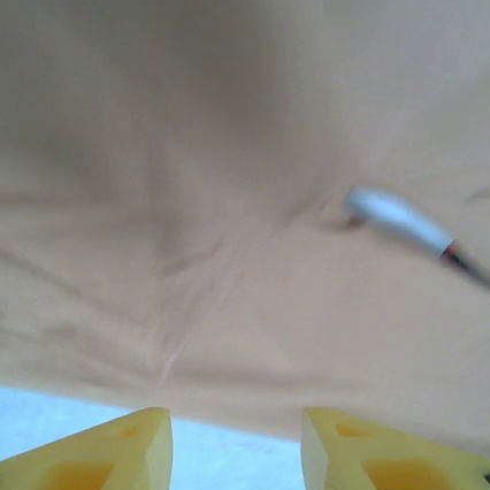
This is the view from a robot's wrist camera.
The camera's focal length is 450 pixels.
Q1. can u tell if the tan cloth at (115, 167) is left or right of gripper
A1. Left

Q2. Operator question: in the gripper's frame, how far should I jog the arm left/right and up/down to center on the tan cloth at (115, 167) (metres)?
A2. Left by 0.033 m / up by 0.041 m

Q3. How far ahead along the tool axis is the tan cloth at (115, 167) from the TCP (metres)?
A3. 0.055 m

